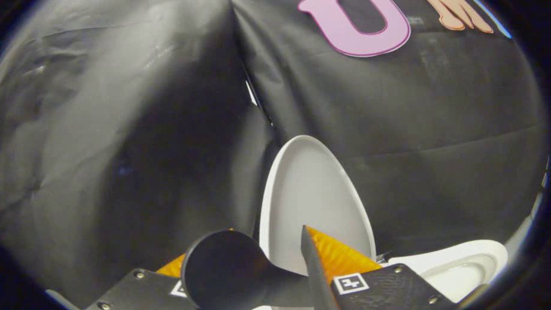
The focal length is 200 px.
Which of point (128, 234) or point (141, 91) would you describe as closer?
point (128, 234)

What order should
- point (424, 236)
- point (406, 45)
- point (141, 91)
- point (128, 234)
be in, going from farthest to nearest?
1. point (424, 236)
2. point (406, 45)
3. point (141, 91)
4. point (128, 234)

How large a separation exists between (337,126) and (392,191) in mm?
299

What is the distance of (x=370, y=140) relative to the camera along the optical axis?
537 millimetres

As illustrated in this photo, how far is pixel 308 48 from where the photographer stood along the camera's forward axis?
1.768ft

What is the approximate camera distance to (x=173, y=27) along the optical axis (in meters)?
0.354

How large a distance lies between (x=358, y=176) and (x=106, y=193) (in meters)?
0.641

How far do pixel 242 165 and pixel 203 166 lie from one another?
10.2cm

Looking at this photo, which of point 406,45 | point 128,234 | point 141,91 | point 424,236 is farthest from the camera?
point 424,236

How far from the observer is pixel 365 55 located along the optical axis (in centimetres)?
46.5

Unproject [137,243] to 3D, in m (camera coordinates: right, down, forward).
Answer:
(-0.225, 0.167, 0.232)

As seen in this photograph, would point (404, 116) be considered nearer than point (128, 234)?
No

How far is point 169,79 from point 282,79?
0.344 metres

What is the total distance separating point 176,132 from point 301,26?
557 millimetres

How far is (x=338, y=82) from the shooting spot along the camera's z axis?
53.5 cm

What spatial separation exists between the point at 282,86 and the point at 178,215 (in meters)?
0.485

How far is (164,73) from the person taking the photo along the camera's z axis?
321mm

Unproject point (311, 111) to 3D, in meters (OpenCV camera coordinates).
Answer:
(0.114, -0.156, 0.587)

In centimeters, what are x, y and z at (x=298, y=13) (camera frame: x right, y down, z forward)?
(8.4, -56.0, 50.3)

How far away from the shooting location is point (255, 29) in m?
0.551

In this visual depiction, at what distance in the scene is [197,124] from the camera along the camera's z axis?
1.246 feet

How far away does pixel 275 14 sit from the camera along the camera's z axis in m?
0.536

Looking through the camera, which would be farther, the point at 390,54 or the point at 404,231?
the point at 404,231
